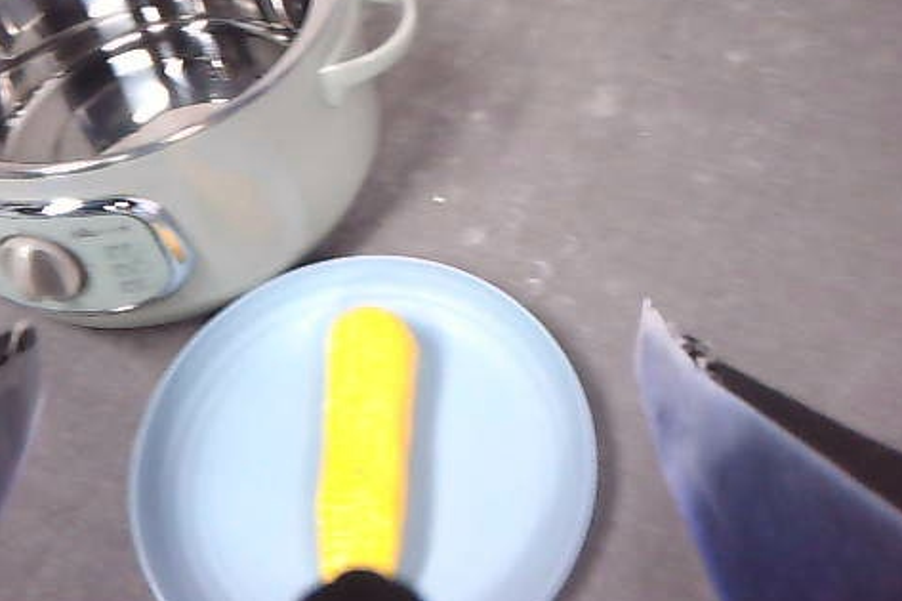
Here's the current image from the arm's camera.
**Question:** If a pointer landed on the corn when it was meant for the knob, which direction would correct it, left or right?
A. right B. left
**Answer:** B. left

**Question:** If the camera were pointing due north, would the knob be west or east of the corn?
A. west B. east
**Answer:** A. west

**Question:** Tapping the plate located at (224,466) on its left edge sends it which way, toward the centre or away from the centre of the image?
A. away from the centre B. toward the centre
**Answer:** B. toward the centre

